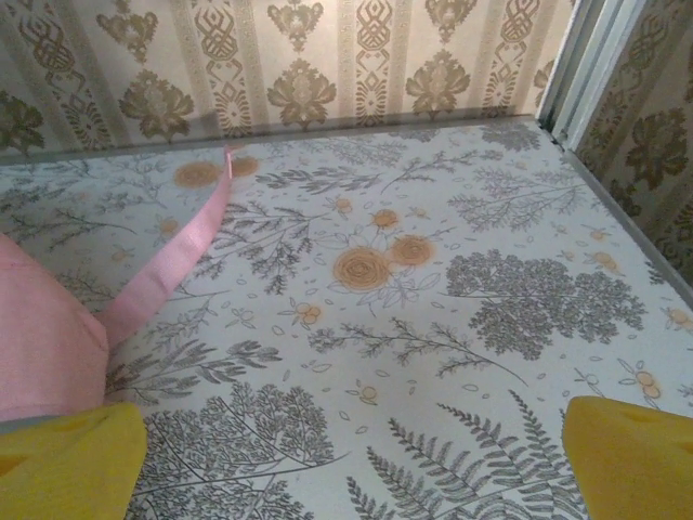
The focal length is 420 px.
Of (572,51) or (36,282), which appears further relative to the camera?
(572,51)

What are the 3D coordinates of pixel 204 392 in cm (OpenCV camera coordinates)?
(-8.4, 7.6, 24.2)

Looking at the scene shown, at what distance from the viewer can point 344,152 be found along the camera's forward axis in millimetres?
398

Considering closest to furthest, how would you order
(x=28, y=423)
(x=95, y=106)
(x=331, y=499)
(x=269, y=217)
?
(x=28, y=423) < (x=331, y=499) < (x=269, y=217) < (x=95, y=106)

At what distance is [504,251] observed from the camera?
1.036 ft

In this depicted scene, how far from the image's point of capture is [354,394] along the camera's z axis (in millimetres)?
241

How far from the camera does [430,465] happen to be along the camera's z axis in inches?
8.52

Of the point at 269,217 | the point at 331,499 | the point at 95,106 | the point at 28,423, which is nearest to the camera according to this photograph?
the point at 28,423

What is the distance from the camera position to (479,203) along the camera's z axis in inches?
13.84

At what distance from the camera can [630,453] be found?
0.241 feet

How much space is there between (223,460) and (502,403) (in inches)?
6.11

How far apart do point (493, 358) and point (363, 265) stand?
0.107m

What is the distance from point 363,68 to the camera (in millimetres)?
415

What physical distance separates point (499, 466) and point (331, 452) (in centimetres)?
8.7

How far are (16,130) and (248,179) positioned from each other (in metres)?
0.242

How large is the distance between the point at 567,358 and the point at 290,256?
0.642 ft

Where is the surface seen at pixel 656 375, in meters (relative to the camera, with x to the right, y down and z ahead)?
(0.183, 0.069, 0.250)

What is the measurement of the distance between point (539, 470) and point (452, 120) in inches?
14.28

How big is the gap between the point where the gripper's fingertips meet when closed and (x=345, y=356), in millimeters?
166

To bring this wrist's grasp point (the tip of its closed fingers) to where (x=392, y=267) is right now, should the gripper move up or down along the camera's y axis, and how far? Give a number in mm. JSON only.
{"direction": "up", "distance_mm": 30}

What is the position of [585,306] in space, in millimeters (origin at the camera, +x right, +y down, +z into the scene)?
(159, 31, 283)

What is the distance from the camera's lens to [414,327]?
27.2 cm

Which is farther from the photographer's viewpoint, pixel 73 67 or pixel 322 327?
pixel 73 67

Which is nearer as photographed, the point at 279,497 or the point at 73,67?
the point at 279,497

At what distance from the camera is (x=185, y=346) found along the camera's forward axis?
0.262 m

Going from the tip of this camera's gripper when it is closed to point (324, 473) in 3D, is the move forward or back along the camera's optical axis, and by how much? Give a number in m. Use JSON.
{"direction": "forward", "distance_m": 0.120}

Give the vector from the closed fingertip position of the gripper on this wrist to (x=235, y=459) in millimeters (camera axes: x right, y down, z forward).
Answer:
(-60, 68, 124)
